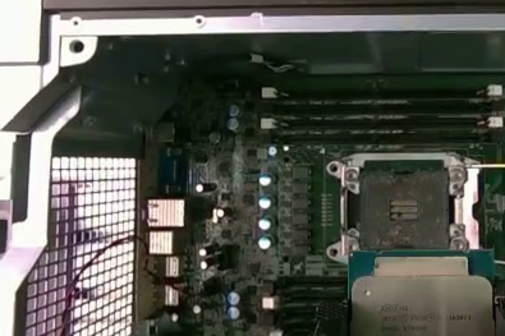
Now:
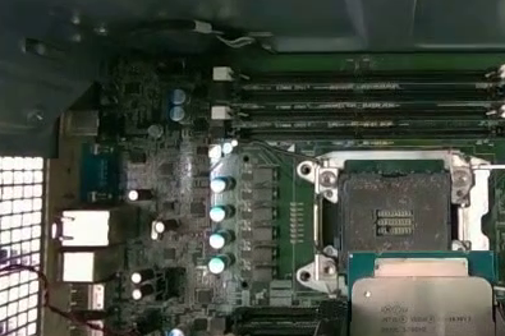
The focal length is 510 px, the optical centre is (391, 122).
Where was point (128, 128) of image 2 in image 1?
[193, 135]
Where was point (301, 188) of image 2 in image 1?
[330, 182]
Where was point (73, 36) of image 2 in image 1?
[163, 68]
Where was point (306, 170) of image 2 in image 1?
[334, 168]
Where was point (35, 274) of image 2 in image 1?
[130, 247]
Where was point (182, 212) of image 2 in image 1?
[236, 202]
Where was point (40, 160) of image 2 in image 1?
[133, 160]
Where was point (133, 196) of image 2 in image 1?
[199, 188]
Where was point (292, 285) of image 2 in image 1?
[323, 259]
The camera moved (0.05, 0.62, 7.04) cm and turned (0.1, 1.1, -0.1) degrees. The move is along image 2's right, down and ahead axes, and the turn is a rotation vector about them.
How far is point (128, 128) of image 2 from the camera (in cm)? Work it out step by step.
Same point in image 1: (193, 135)
Lens distortion: small
Without the rotation = (193, 135) rotated by (-0.1, -1.1, 0.1) degrees = (182, 136)
Parallax in x = 182 - 128 = 54 px
Pixels from centre = 182 - 391 = -209 px
Depth = (focal length * move right - pixels from centre * move ahead) / parallax = (510 * 0.05 - (-209) * 7.04) / 54 = (25.5 - (-1471.36)) / 54 = 1496.86 / 54 = 27.7 cm
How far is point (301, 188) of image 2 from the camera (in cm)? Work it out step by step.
Same point in image 1: (330, 182)
Lens distortion: small
Without the rotation = (330, 182) rotated by (-0.1, -1.1, 0.1) degrees = (320, 183)
Parallax in x = 320 - 301 = 19 px
Pixels from centre = 320 - 391 = -71 px
Depth = (focal length * move right - pixels from centre * move ahead) / parallax = (510 * 0.05 - (-71) * 7.04) / 19 = (25.5 - (-499.84)) / 19 = 525.34 / 19 = 27.6 cm
